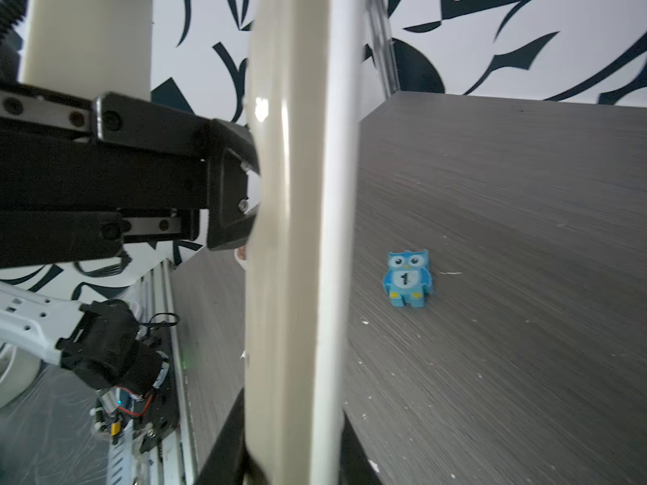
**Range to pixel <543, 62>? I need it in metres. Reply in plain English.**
The z-distance from the camera to pixel <543, 62> is 0.50 metres.

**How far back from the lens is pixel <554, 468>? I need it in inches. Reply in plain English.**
Pixel <554, 468> sits 9 inches from the camera.

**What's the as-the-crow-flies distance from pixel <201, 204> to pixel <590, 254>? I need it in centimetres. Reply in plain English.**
Straight-line distance, pixel <201, 204> to pixel <590, 254>: 38 centimetres.

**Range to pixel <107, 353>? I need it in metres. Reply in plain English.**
The distance from the camera to pixel <107, 353> is 0.31 metres.

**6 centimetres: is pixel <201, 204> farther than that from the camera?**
Yep.

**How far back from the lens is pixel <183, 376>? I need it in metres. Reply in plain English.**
Seen from the camera, pixel <183, 376> lies at a depth of 0.40 metres.

